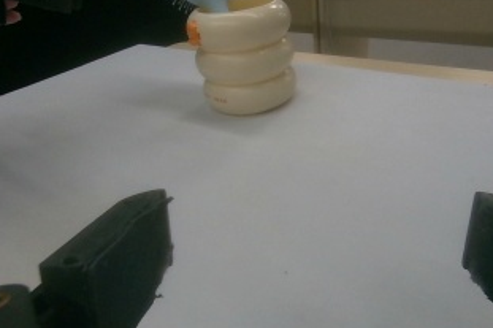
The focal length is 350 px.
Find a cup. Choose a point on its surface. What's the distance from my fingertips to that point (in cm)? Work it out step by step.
Where the fingertips would meet: pixel (311, 208), depth ≈ 11.2 cm
Cup: pixel (243, 59), depth ≈ 32.3 cm
Ahead = object depth - fingertip depth = 32.3 - 11.2 = 21.1 cm
Right of the fingertips ≈ -4.7 cm
Down from the fingertips ≈ -12.5 cm
Straight-line distance = √(ahead² + right² + down²) = √(21.1² + (-4.7)² + (-12.5)²) = 25.0 cm
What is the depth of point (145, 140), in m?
0.341
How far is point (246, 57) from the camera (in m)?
0.323
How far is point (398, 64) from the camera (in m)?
0.499
